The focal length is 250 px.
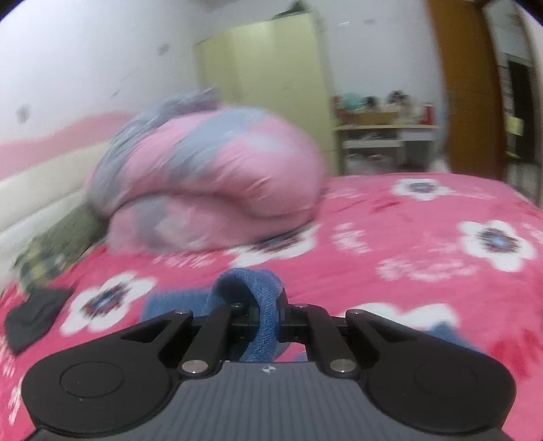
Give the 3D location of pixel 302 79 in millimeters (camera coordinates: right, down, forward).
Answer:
(242, -1138, 1646)

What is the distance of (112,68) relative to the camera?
1049mm

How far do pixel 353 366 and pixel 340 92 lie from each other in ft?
7.349

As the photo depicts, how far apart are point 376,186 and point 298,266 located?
0.544 metres

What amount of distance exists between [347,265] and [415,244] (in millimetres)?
168

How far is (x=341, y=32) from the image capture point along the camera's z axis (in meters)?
1.619

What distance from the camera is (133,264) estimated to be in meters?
0.636

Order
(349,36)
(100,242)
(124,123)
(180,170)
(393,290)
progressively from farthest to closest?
(349,36) → (124,123) → (100,242) → (180,170) → (393,290)

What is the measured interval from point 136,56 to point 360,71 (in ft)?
5.665

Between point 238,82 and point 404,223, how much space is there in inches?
68.91

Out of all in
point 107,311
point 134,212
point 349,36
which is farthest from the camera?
point 349,36

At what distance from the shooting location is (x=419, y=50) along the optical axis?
1.431 metres

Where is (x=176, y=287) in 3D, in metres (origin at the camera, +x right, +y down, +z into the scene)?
(-0.202, 0.121, 0.516)

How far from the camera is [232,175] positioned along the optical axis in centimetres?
53.2

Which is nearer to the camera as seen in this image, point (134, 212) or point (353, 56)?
point (134, 212)

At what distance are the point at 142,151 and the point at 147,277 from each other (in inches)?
13.42

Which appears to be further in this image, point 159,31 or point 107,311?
point 159,31

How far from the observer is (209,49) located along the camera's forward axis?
1.674 metres

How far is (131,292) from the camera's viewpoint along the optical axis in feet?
1.702

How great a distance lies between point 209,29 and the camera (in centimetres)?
184.5

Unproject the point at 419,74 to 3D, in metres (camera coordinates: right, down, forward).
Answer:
(1.253, -1.317, 1.532)

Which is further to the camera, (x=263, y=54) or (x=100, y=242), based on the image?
(x=263, y=54)

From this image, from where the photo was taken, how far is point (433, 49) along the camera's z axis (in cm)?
137.0
